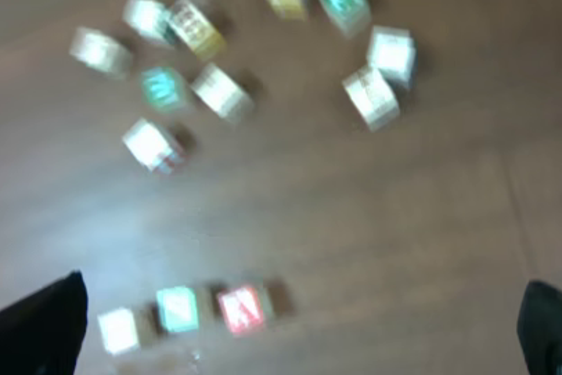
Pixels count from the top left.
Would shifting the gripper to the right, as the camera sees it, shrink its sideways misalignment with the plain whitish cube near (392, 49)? Yes.
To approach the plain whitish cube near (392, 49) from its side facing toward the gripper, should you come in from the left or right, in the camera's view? Left.
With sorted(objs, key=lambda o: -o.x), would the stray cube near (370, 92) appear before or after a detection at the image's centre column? Before.
